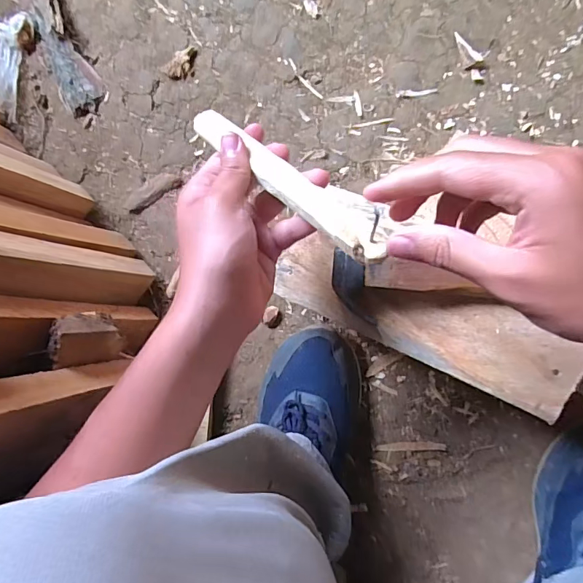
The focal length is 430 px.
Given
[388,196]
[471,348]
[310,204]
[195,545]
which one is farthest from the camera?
[471,348]

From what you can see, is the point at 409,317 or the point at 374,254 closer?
the point at 374,254

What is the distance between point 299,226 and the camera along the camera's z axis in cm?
29.1

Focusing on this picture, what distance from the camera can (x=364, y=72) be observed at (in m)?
0.51

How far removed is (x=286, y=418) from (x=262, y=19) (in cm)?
47.0

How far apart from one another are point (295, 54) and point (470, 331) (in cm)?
38.2

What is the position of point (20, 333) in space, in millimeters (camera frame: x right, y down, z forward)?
(-228, 35, 362)

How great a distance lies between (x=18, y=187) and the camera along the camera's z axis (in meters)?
0.46

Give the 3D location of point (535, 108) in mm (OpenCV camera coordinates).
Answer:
(267, -200, 472)

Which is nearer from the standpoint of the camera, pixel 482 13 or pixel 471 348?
pixel 471 348

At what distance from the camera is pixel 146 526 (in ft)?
0.39

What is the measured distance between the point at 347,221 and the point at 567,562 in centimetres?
39.9

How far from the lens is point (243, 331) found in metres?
0.28

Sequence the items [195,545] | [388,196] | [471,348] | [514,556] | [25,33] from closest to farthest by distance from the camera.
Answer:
[195,545] → [388,196] → [471,348] → [514,556] → [25,33]

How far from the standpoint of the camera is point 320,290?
399 millimetres

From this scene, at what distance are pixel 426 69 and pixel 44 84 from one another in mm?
498

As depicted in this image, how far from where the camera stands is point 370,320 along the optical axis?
0.38 m

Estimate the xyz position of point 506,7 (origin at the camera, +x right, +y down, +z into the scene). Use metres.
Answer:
(0.240, -0.316, 0.480)

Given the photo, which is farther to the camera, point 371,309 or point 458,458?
point 458,458

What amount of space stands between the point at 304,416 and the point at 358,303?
14.6cm

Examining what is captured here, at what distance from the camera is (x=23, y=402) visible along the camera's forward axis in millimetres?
331

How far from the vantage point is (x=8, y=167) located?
1.470 feet

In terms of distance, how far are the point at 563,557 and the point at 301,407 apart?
282 mm
